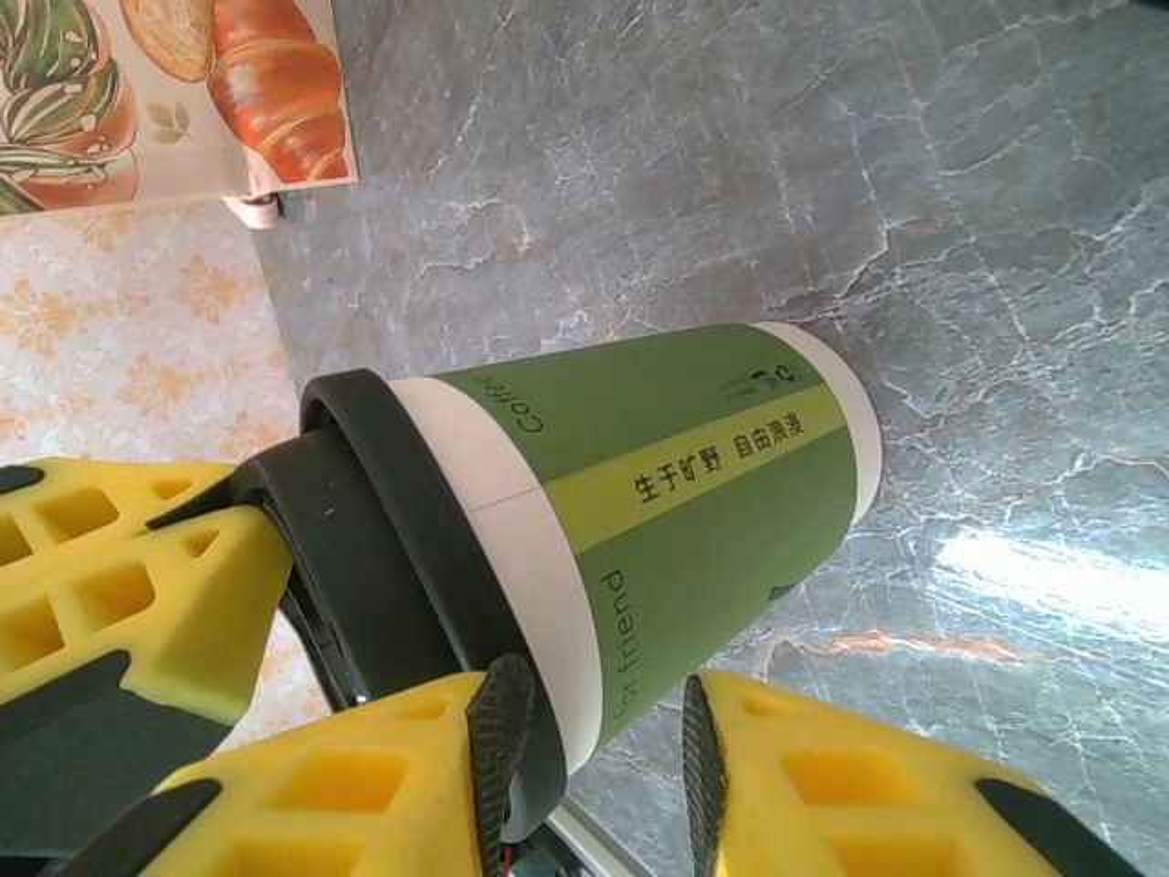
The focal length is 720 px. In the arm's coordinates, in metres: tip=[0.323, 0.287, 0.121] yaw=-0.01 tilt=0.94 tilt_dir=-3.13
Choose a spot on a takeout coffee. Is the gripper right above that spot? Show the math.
Takeout coffee: at (704, 466)
Where the gripper would land: (992, 468)
Offset right in the picture ≈ -0.022 m
Offset up in the picture ≈ 0.011 m
Picture right, in the arm's axes = (cos(yaw), sin(yaw)) = (cos(-0.01), sin(-0.01)) = (1.000, -0.010)
Picture up, in the arm's axes = (-sin(yaw), cos(yaw)) = (0.010, 1.000)
Move = offset right * picture right + offset up * picture up = -0.022 * (1.000, -0.010) + 0.011 * (0.010, 1.000) = (-0.022, 0.011) m
Goal = tip + move = (0.323, 0.287) + (-0.022, 0.011) = (0.301, 0.298) m
Length of the move = sqrt((-0.022)^2 + 0.011^2) = 0.025 m
Lined up (within 0.02 m)? 0.025 >= 0.02, so no
